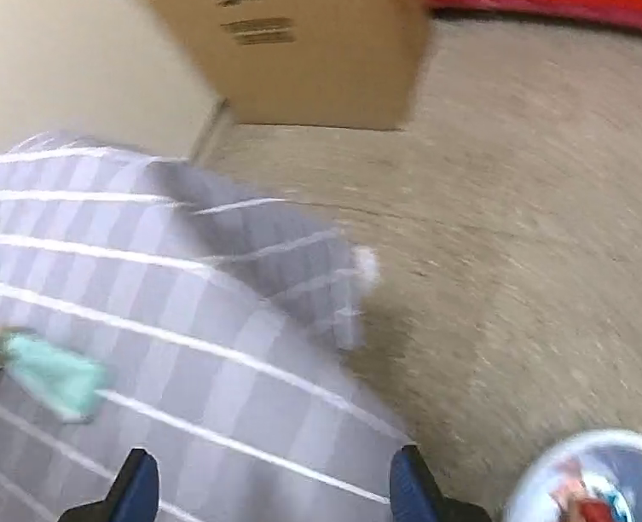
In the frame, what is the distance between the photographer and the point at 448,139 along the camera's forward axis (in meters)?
1.092

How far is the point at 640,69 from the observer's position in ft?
3.302

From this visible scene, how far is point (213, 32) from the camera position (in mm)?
1024

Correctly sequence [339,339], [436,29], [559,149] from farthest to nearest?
[436,29]
[559,149]
[339,339]

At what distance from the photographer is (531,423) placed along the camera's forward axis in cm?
78.3

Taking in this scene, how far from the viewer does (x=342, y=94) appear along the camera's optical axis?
3.605 ft

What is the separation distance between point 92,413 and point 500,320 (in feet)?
2.585

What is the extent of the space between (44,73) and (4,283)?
0.715m

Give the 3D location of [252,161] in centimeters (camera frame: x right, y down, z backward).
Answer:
(-16.2, -24.4, -126.0)

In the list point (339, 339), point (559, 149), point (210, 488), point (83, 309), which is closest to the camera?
point (210, 488)

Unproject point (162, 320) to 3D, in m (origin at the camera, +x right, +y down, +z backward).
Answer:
(-0.070, 0.025, -0.224)

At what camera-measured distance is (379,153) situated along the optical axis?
1.138 meters

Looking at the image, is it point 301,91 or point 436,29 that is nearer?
point 301,91

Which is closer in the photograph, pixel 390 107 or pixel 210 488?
pixel 210 488

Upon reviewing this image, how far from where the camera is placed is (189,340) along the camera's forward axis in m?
0.214

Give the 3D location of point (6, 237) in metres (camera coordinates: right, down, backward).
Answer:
(-0.207, -0.021, -0.304)

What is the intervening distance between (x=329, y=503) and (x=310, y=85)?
41.13 inches

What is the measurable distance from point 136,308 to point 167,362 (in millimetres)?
35

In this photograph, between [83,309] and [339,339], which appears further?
[339,339]

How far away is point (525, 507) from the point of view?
51.7 cm

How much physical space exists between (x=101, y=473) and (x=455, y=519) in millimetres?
171

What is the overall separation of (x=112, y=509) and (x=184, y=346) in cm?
13.0

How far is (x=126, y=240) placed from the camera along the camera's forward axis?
0.255m
